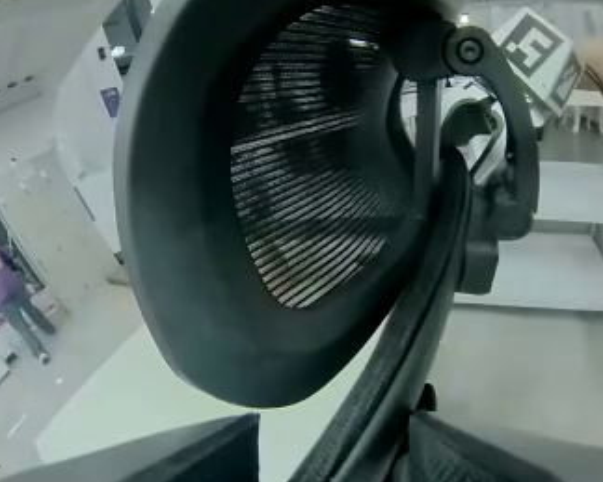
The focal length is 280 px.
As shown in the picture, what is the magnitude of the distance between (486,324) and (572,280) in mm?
487

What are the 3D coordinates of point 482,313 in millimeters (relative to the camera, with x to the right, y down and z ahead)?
(922, 354, 1221)

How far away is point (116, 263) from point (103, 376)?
372.5 centimetres

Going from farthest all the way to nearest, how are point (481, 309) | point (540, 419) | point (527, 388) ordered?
point (481, 309) > point (527, 388) > point (540, 419)

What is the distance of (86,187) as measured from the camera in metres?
3.362

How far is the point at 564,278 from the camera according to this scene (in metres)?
1.014

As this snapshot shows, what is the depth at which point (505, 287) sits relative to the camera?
1.126 m

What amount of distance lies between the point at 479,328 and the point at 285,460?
1.244 m

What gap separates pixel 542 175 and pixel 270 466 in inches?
62.62

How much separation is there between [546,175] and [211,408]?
1.622 m

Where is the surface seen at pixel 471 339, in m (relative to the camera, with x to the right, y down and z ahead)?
(0.803, 0.454, 1.126)

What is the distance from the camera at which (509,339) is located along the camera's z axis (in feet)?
3.444

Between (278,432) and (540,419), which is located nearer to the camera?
(278,432)

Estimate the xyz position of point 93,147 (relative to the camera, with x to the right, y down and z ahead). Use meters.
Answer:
(-2.949, -1.384, 3.528)

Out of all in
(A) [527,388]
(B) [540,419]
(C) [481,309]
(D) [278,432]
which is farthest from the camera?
(C) [481,309]

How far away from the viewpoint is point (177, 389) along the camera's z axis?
466 millimetres

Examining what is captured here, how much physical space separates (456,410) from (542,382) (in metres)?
0.399

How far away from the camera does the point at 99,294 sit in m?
3.221

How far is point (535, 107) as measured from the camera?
0.720ft

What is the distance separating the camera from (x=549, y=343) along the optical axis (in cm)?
94.0

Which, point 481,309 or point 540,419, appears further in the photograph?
point 481,309

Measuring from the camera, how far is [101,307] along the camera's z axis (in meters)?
2.913
